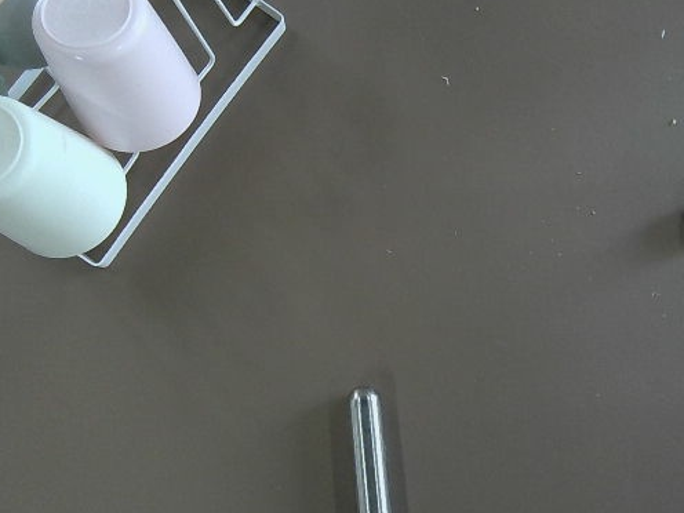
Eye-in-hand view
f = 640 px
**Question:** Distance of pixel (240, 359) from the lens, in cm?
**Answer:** 46 cm

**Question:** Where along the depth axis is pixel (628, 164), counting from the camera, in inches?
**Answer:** 19 in

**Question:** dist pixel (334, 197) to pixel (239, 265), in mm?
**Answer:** 85 mm

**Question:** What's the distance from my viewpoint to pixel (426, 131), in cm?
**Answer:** 48 cm

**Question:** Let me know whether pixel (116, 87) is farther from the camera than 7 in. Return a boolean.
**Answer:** True

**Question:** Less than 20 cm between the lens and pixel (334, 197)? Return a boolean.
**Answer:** False

